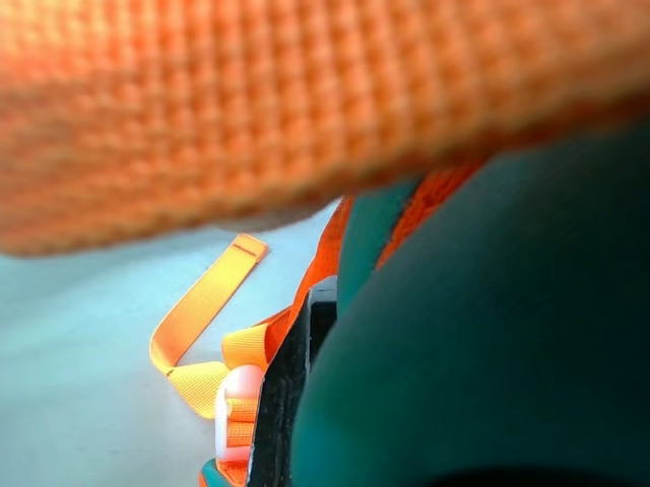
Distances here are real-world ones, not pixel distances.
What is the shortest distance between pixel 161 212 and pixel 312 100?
0.029 metres

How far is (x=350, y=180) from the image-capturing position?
6.2 centimetres

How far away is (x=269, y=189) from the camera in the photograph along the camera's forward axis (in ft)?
0.207

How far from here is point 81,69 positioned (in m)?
0.055

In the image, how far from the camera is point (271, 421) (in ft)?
0.233

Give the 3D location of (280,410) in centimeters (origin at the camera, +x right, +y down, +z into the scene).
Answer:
(-0.7, 3.0, 7.1)

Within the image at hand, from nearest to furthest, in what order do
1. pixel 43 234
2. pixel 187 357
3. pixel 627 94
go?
pixel 627 94 < pixel 43 234 < pixel 187 357

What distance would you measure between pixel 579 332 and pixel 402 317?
2.3 centimetres

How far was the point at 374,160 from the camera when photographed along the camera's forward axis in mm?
61

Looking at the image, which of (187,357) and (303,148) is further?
(187,357)

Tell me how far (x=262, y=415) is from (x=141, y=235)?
38 millimetres

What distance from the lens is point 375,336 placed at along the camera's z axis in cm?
6.4

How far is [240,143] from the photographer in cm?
6.1

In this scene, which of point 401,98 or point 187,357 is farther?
point 187,357

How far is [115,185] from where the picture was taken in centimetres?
6.0

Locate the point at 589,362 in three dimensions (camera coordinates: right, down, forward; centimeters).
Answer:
(3.4, 1.5, 5.0)

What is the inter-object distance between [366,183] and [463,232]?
16 millimetres

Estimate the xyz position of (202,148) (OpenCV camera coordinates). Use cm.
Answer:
(-1.8, -1.4, 6.0)

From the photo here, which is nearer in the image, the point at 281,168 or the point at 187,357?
the point at 281,168

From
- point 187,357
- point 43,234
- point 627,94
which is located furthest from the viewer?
point 187,357

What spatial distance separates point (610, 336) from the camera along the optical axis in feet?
0.158

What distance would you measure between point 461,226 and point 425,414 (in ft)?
0.096
